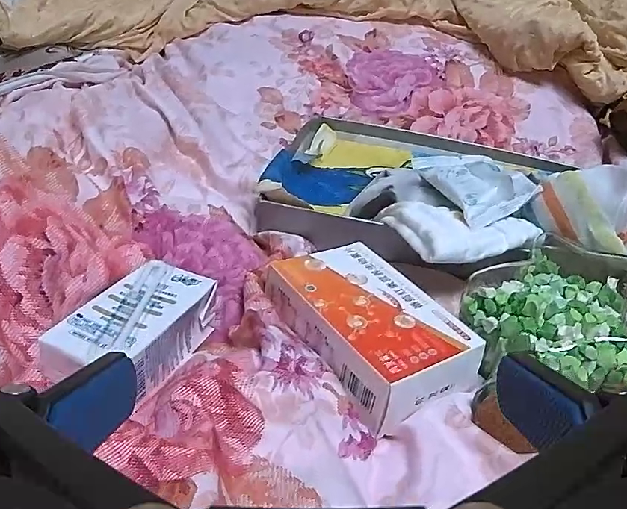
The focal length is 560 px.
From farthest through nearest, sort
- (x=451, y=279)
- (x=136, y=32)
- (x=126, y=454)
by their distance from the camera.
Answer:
(x=136, y=32), (x=451, y=279), (x=126, y=454)

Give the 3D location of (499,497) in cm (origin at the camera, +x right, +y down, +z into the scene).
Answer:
(2.4, 3.2, 6.5)

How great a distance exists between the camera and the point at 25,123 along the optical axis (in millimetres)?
416

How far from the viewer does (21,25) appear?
615 mm

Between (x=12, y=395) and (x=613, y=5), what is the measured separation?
0.91 meters

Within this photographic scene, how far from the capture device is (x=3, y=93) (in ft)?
1.53

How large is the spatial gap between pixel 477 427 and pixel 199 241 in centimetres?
23.7

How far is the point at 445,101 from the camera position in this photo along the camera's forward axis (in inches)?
27.63

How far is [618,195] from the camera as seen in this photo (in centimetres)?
40.3

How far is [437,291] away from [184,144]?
0.985 ft

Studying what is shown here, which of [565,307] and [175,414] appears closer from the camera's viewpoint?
[175,414]

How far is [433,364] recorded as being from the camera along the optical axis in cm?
29.7

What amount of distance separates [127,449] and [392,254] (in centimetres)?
27.3

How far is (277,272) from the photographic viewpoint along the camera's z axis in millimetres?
357

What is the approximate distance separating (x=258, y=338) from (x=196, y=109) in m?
0.37

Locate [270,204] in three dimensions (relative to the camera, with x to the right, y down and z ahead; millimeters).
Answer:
(-34, -40, 445)

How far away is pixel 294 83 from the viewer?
690 millimetres

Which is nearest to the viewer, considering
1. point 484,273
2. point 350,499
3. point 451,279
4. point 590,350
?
point 350,499

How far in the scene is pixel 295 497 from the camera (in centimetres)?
23.5

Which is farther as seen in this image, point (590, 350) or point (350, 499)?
point (590, 350)

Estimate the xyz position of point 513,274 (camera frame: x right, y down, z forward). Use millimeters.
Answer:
(138, 15, 370)

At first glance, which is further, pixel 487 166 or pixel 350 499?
pixel 487 166

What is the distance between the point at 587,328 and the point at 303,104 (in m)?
0.46
